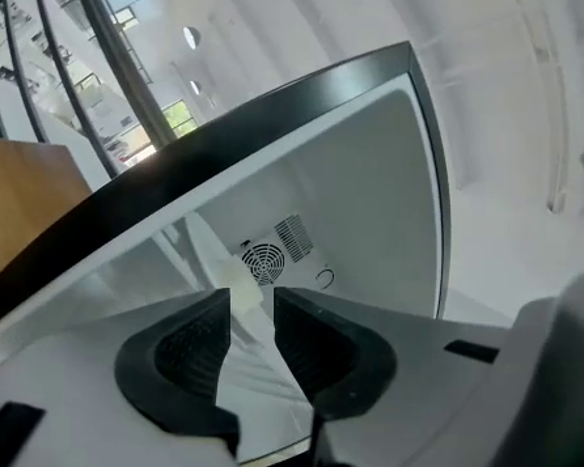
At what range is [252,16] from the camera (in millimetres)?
2721

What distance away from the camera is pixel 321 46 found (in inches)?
104.87

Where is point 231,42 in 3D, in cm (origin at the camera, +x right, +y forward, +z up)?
(-140.2, 352.9, 499.3)

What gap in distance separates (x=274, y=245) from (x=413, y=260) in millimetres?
202

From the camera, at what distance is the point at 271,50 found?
10.802 ft

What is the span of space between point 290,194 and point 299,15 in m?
4.363

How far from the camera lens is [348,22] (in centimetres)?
202.7

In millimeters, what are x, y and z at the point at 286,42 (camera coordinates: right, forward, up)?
(60, 2965, 3916)

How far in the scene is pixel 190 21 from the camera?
289.6 centimetres

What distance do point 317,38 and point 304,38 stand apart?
0.324 m

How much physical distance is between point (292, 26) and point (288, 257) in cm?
456.7

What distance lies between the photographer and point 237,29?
3126 millimetres

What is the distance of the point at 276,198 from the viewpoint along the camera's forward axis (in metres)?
0.305

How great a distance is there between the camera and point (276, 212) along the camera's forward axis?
31.3 centimetres
